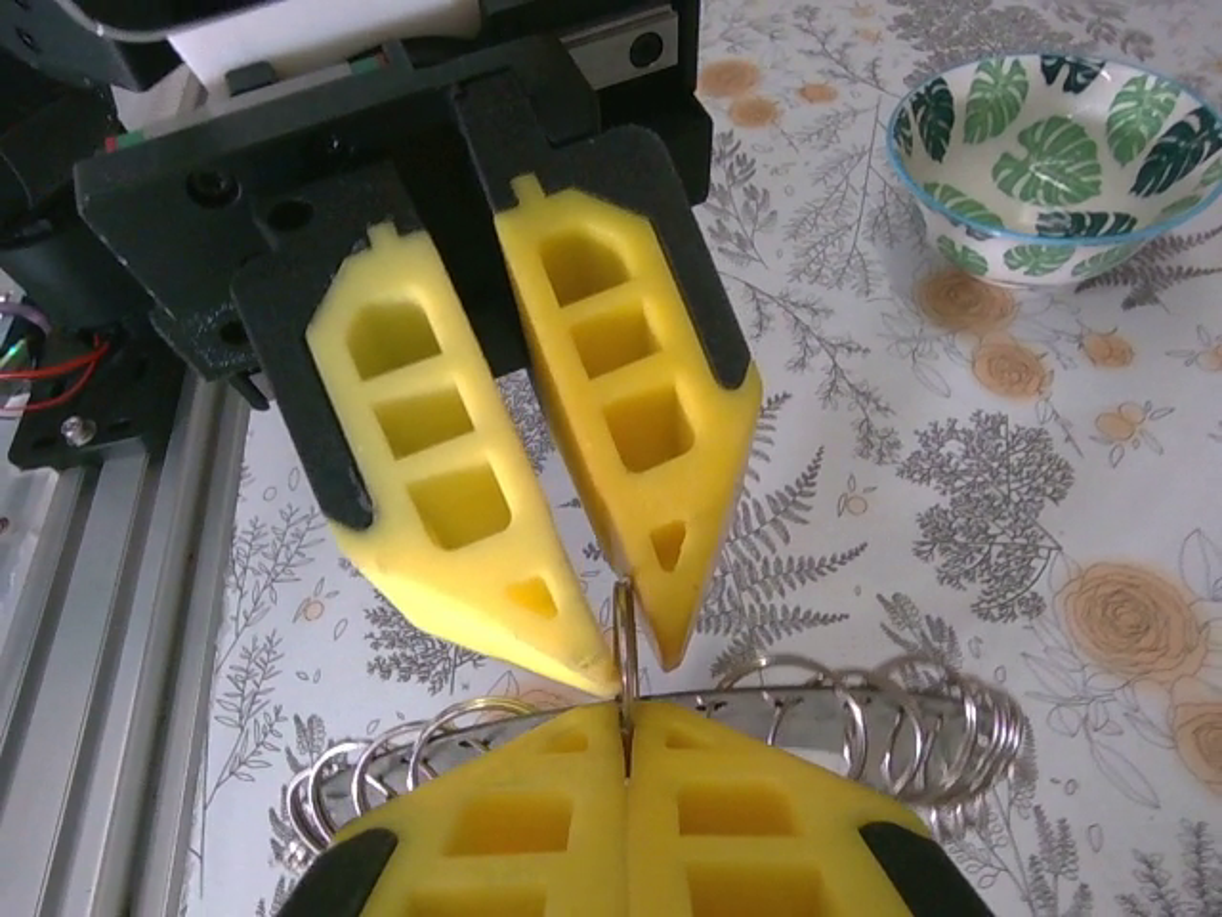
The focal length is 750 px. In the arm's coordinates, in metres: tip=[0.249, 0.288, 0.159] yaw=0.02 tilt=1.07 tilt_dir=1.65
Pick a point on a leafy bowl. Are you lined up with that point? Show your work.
Leafy bowl: at (1051, 163)
Where the gripper would land, going straight down: (675, 881)
Error right in the image ≈ 0.187 m
Error up in the image ≈ 0.274 m
Image right, in the arm's axes = (cos(yaw), sin(yaw)) = (cos(0.02), sin(0.02)) = (1.000, 0.020)
Image up, in the arm's axes = (-sin(yaw), cos(yaw)) = (-0.020, 1.000)
Move = error right × image right + error up × image up = 0.187 × (1.000, 0.020) + 0.274 × (-0.020, 1.000) = (0.182, 0.278) m
Goal = tip + move = (0.249, 0.288) + (0.182, 0.278) = (0.431, 0.566) m
Distance to move = √(0.182² + 0.278²) = 0.332 m
Lined up (within 0.02 m)? 0.332 ≥ 0.02, so no
